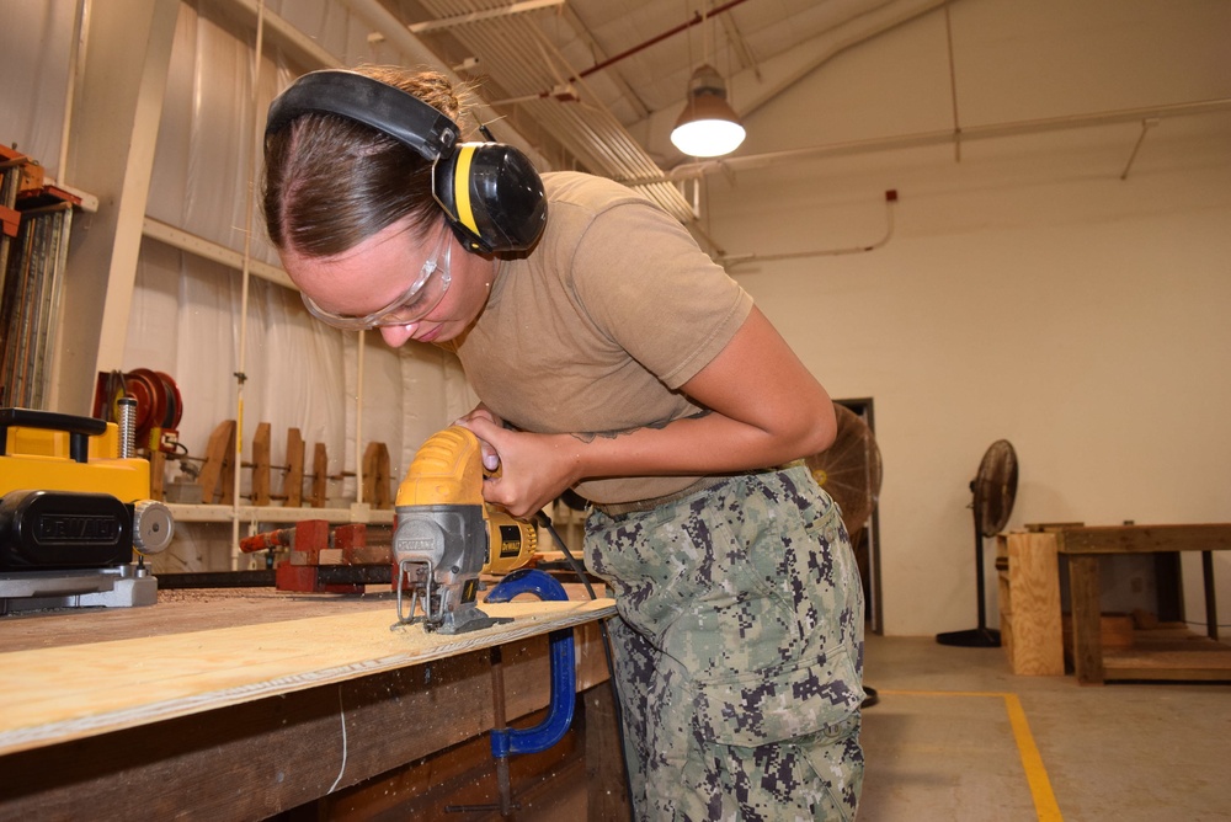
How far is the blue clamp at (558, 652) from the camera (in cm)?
157.5
